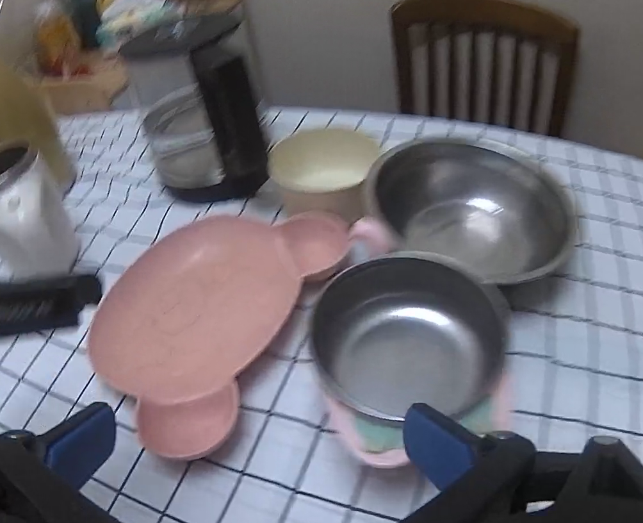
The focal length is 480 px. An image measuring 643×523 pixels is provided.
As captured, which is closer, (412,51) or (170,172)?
(170,172)

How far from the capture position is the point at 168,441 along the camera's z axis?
0.28 meters

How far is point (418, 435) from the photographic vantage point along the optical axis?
115 millimetres

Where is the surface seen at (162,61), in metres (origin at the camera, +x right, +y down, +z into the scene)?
(-0.137, -0.182, 0.386)

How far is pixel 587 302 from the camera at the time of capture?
36.4 centimetres

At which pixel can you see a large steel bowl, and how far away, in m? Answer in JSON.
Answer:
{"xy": [471, 206], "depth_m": 0.449}

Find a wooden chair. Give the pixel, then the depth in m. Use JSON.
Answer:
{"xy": [483, 59], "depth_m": 1.058}

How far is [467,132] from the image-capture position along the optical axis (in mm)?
559

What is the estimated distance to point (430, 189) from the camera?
1.465 ft

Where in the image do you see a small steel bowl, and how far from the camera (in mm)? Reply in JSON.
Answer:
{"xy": [406, 334], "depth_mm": 325}

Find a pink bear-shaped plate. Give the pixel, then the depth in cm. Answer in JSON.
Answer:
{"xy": [202, 309], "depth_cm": 39.3}

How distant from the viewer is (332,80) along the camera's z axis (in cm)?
123.4

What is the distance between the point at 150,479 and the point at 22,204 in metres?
0.26

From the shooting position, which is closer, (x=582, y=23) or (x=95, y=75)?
(x=95, y=75)

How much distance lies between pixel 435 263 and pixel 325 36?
101.9 cm

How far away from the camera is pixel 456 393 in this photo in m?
0.29

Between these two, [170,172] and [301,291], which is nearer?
[301,291]

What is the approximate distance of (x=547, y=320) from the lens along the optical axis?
0.36 metres

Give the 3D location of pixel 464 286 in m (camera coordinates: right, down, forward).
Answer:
(0.095, 0.015, 0.306)

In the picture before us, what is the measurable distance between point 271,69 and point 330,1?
269mm

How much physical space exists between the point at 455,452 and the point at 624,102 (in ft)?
4.18

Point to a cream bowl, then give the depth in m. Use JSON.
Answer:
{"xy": [323, 168], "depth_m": 0.497}
